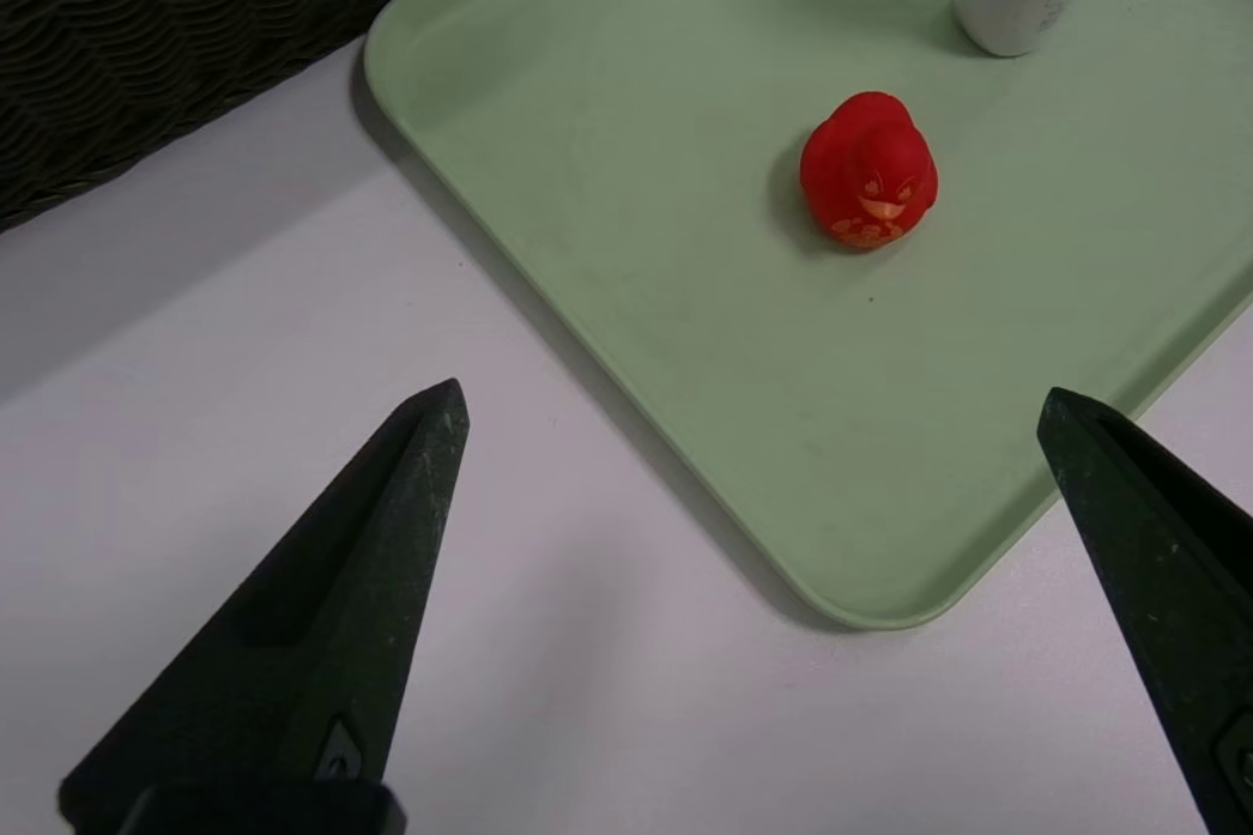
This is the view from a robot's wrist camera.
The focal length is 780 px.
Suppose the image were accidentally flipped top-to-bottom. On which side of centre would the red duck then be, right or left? right
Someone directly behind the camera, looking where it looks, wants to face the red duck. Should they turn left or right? right
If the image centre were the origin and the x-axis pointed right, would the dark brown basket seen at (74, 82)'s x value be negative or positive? negative
